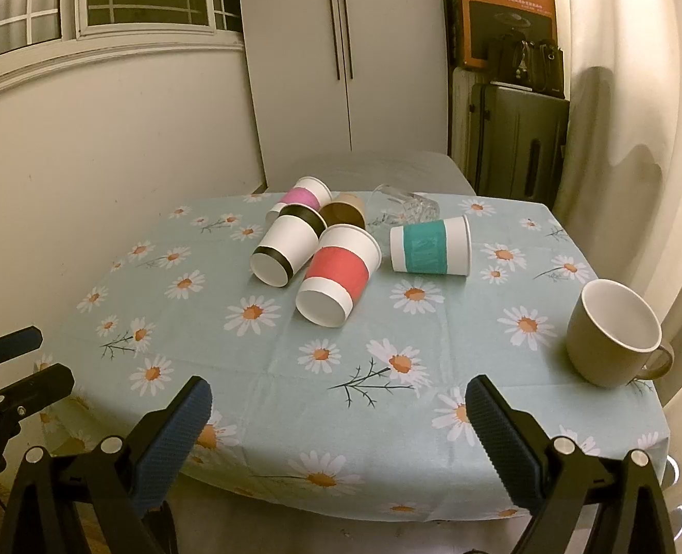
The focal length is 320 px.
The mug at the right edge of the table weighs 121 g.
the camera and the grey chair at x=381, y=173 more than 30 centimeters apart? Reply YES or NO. YES
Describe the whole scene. A table covered with a light blue daisy-print cloth holds white cups with coloured bands, a brown cup, a clear glass and an upright mug at the right. Black gripper parts reach in from the bottom of the view. Behind the table are a pale cupboard, a window, a dark suitcase with a bag on top, and a light curtain.
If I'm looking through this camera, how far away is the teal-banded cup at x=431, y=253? around 34.2 centimeters
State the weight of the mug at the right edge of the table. The mug weighs 121 g.
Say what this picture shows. Several cups, most of them lying on their sides, are on a table with a daisy-patterned cloth, with black gripper parts in the foreground.
